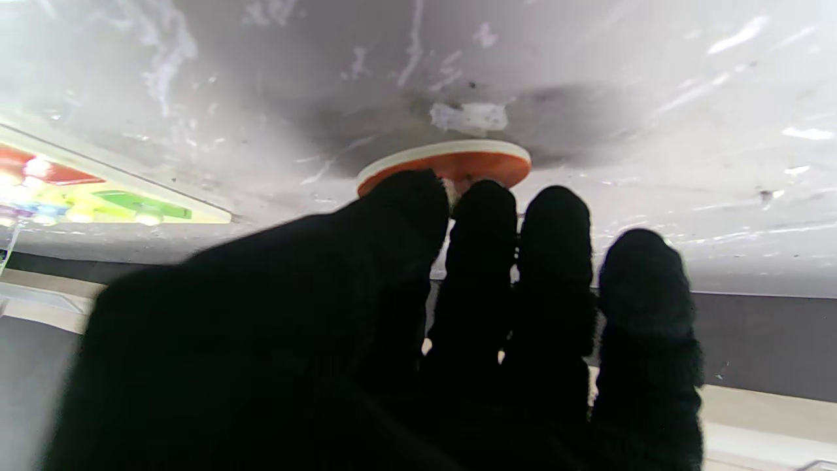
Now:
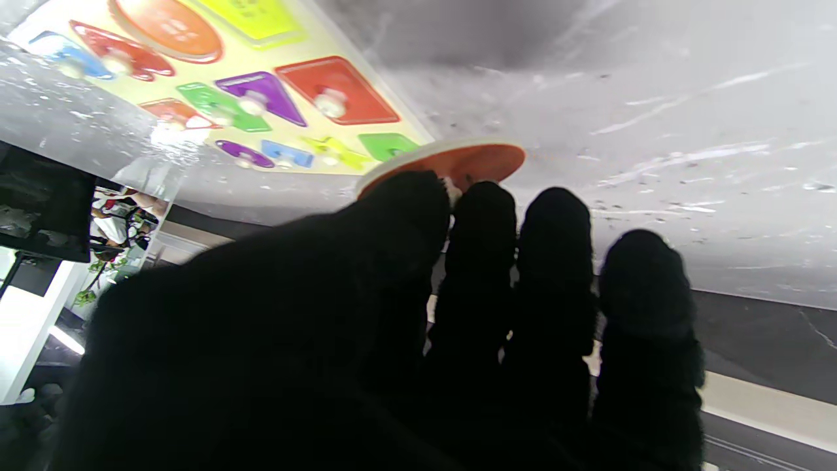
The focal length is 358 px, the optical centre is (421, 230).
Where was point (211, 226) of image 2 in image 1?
[64, 270]
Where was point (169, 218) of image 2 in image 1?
[10, 266]
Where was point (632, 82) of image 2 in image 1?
[280, 144]
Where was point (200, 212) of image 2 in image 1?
[45, 255]
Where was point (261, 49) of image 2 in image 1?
out of view
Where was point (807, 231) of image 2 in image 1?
hidden
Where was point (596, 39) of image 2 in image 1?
[202, 112]
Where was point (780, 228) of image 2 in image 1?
hidden
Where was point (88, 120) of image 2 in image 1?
out of view
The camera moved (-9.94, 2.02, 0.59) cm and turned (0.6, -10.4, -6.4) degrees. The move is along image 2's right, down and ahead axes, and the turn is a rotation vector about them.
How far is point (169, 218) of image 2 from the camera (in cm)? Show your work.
In image 1: (10, 266)
Lens distortion: too large to triangulate
Depth: about 90.4 cm
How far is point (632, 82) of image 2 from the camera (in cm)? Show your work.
In image 1: (280, 144)
Lens distortion: small
With the camera's turn undone = (280, 144) rotated by (-0.6, 10.4, 6.4) degrees = (360, 141)
Shift in x = 360 - 632 = -272 px
Pixels from centre = 360 - 421 = -61 px
Depth = (focal length * move right - pixels from centre * move ahead) / shift = (358 * (-9.94) - (-61) * 0.59) / (-272) = (-3558.52 - (-35.99)) / (-272) = -3522.53 / (-272) = 13.0 cm
